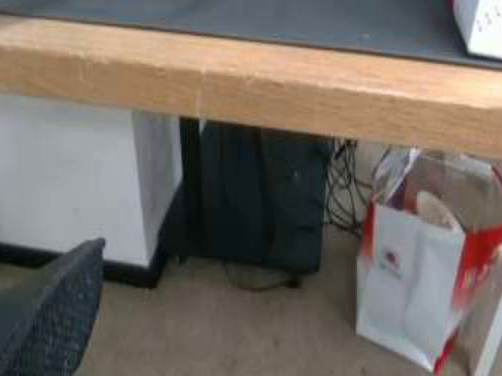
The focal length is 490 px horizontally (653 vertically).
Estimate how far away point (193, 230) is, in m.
1.339
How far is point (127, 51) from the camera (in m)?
0.267
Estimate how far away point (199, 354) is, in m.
1.157
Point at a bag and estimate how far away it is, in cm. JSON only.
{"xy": [439, 220], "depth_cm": 104.0}
